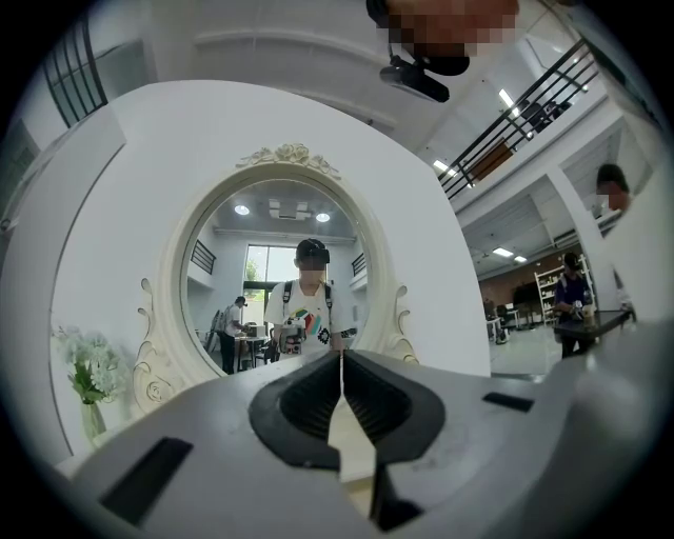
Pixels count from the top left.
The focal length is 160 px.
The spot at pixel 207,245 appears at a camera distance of 31.4 cm.
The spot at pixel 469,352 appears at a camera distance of 48.9 cm.
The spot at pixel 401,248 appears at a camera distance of 49.2 cm.
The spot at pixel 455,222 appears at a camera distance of 74.4 cm.
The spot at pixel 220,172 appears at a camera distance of 32.5 cm.
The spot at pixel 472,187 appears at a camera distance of 181.4 cm.
